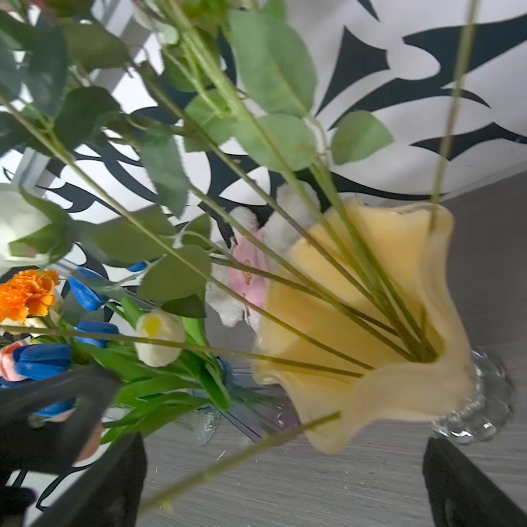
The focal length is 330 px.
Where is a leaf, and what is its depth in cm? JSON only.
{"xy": [362, 134], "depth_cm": 22.3}
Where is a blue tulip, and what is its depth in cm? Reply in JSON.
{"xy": [92, 301], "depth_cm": 33.1}
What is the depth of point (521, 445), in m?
0.287
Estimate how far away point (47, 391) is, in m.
0.132
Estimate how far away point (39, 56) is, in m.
0.174
